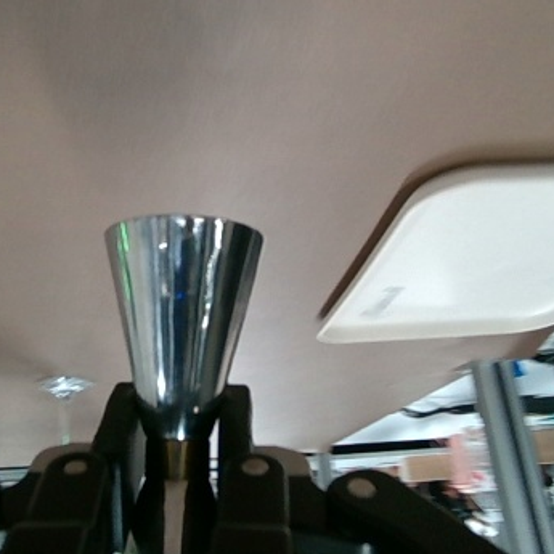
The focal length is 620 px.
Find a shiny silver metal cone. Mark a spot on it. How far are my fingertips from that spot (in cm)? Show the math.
Where the fingertips would meet: pixel (179, 444), depth ≈ 16.4 cm
Shiny silver metal cone: pixel (183, 267), depth ≈ 14.1 cm
Forward = object depth - fingertip depth = 14.1 - 16.4 = -2.3 cm
Right of the fingertips ≈ 0.2 cm
Down from the fingertips ≈ -4.9 cm
Straight-line distance = sqrt(forward^2 + right^2 + down^2) = sqrt((-2.3)^2 + 0.2^2 + (-4.9)^2) = 5.4 cm
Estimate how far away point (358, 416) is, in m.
1.216
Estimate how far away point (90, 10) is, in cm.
20.3
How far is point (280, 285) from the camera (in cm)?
46.1
